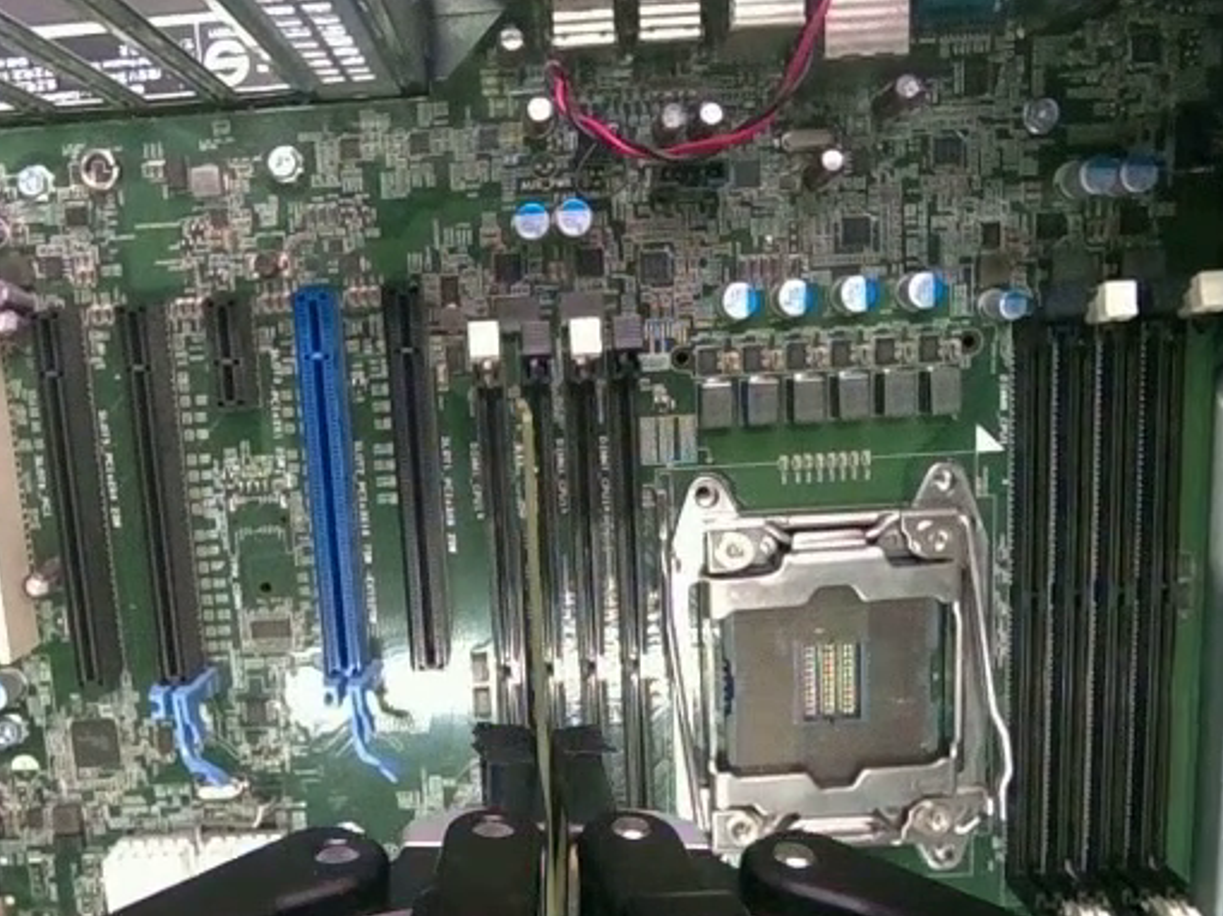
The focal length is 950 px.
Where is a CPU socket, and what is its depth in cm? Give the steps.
Location: (833, 670)
Edge pixels: (674, 679), (991, 663)
Apparent size = √((991 − 674)² + (679 − 663)²) = 317 px
True size ≈ 7.5 cm
Depth = focal length × true size ÷ apparent size = 950 × 7.5 ÷ 317 = 22.5 cm
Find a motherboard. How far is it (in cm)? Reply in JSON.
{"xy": [339, 437], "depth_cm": 21.6}
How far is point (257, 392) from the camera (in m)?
0.223
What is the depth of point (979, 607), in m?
0.221
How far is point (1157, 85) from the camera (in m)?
0.211
